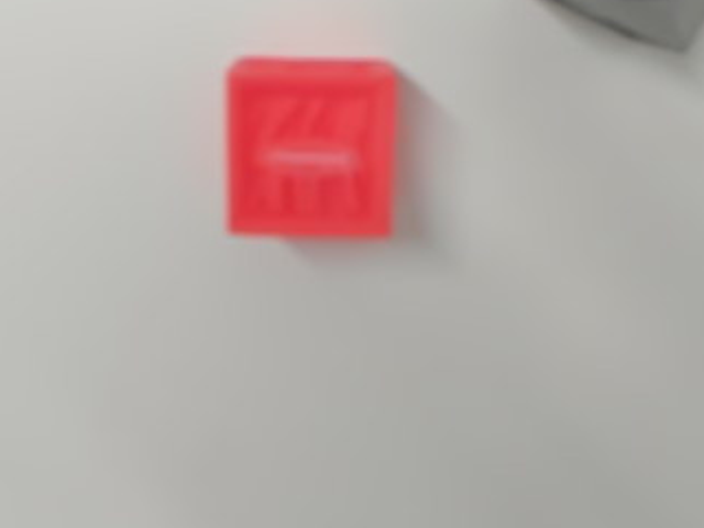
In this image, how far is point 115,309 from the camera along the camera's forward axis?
42.1cm

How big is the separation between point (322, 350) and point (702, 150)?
159mm

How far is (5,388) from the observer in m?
0.43

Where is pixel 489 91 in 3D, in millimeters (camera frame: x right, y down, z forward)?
(50, -62, 405)

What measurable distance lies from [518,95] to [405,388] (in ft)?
0.39

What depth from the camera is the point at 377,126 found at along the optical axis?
0.35 m

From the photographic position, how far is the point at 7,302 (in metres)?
0.42

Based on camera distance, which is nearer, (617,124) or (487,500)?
(617,124)

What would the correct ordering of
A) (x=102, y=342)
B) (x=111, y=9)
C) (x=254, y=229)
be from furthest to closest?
(x=102, y=342) → (x=111, y=9) → (x=254, y=229)

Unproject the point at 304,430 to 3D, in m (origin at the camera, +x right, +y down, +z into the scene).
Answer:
(-0.019, 0.065, 0.434)

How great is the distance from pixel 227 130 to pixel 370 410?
0.14 m

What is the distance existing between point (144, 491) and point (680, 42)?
259mm

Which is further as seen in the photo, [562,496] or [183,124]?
[562,496]

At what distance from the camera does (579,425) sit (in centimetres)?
43.7

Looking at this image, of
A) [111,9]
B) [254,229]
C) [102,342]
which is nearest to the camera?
[254,229]

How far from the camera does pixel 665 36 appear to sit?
35.3 centimetres

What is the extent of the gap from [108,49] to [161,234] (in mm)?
69

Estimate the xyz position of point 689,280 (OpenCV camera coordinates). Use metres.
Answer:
(0.127, 0.006, 0.424)

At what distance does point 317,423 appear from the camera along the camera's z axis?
434 mm

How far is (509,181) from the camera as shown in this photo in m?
0.41

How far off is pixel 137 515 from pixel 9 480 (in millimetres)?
52

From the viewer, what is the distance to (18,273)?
41.7 cm
